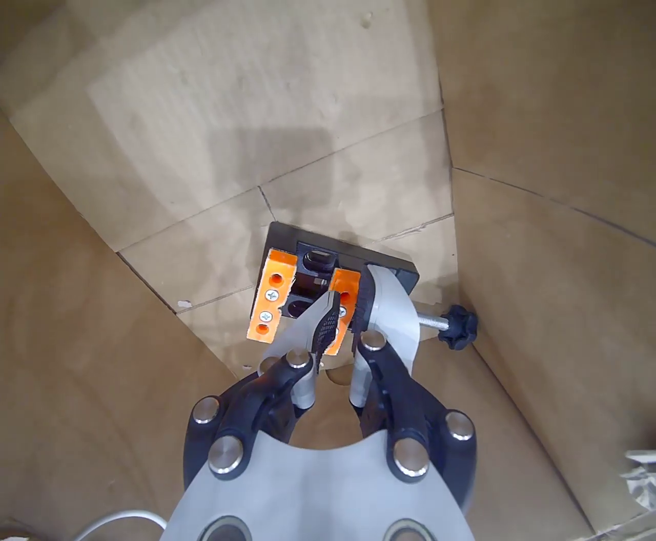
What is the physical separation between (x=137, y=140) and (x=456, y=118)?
175 millimetres

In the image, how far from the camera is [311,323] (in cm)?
10.4

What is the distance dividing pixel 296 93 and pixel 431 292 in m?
0.168

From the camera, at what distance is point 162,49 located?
0.364ft

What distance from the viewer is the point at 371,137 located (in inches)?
5.48

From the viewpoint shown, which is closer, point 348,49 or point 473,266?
point 348,49

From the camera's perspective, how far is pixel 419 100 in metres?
0.130

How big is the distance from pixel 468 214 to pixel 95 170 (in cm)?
22.6

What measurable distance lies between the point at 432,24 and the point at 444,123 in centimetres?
4.8

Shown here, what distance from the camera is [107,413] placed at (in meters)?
0.148

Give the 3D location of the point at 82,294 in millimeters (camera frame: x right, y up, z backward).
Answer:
(-151, -11, -150)

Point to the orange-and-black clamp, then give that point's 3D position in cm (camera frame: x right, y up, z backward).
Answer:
(272, 293), at (-2.9, -1.1, -14.2)

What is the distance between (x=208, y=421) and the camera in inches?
2.74

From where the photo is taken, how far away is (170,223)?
0.162m

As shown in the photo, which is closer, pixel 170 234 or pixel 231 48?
pixel 231 48

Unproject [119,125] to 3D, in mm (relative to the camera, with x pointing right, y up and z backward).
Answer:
(-112, 83, -128)

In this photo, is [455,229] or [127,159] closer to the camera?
[127,159]

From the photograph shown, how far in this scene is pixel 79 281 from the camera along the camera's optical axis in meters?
0.150
